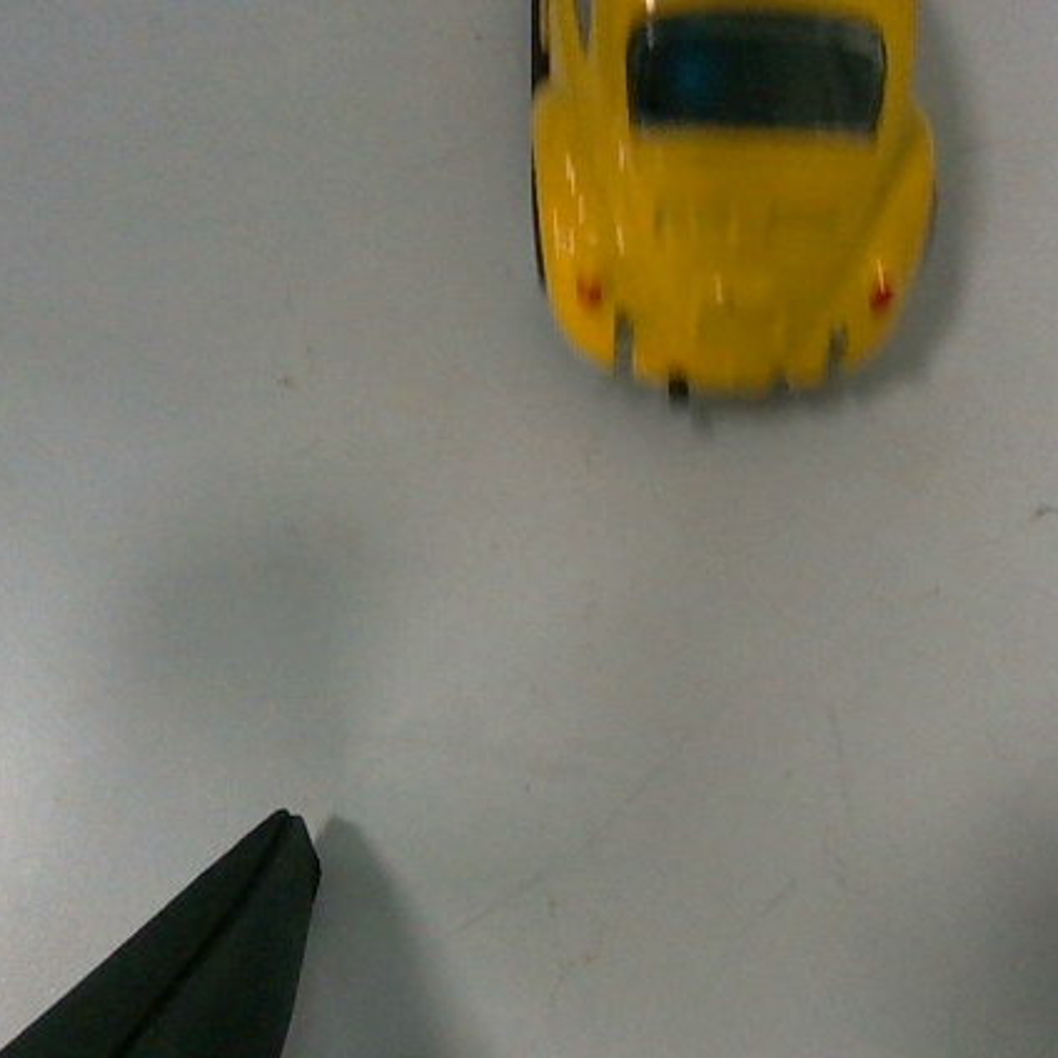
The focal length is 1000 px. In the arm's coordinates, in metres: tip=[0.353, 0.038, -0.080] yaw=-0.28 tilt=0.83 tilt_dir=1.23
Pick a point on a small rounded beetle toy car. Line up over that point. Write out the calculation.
Small rounded beetle toy car: at (732, 150)
Spot straight below the gripper: (655, 838)
Error right in the image ≈ 0.006 m
Error up in the image ≈ 0.070 m
Image right, in the arm's axes = (cos(yaw), sin(yaw)) = (cos(-0.28), sin(-0.28)) = (0.961, -0.276)
Image up, in the arm's axes = (-sin(yaw), cos(yaw)) = (0.276, 0.961)
Move = error right × image right + error up × image up = 0.006 × (0.961, -0.276) + 0.070 × (0.276, 0.961) = (0.025, 0.066) m
Target = tip + move = (0.353, 0.038) + (0.025, 0.066) = (0.378, 0.104) m
Distance to move = √(0.025² + 0.066²) = 0.071 m
Lined up already (within 0.02 m)? 0.071 ≥ 0.02, so no
